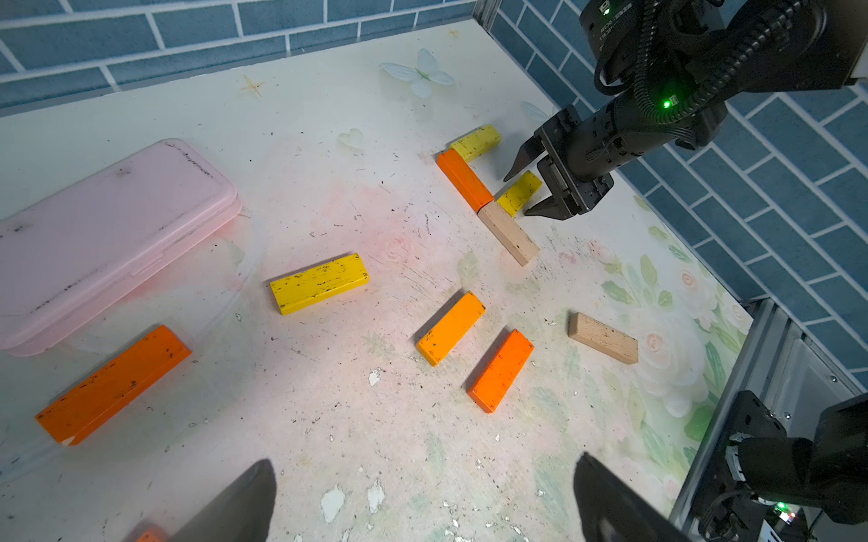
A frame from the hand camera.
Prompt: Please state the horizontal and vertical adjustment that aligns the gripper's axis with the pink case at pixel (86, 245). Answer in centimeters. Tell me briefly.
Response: The offset is 26.6 cm left and 0.9 cm up.

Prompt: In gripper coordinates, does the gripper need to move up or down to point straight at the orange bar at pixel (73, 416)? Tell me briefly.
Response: Shift down.

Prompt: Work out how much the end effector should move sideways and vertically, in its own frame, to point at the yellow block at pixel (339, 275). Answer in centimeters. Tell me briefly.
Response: Go 8.5 cm left and 3.9 cm down.

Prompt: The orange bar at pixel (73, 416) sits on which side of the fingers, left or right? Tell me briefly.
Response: The orange bar at pixel (73, 416)? left.

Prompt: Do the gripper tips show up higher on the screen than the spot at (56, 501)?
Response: Yes.

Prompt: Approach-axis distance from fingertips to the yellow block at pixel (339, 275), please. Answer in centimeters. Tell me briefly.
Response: That'd be 21.3 cm.

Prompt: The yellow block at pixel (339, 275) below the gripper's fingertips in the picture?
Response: No.

